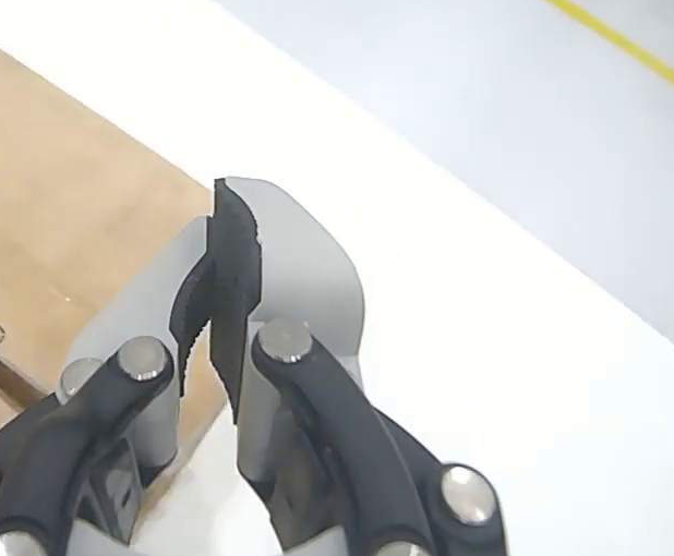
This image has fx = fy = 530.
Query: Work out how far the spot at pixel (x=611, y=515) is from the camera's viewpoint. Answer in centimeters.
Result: Its depth is about 43.1 centimeters.
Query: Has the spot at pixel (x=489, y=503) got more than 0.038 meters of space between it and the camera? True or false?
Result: True
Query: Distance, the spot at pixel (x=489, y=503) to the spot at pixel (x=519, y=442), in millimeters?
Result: 381 millimeters or so.
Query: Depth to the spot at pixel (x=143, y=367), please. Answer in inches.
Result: 3.1 inches.
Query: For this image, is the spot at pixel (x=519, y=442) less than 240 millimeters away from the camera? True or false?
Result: False
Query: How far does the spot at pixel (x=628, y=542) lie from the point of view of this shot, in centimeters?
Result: It's roughly 42.6 centimeters from the lens.
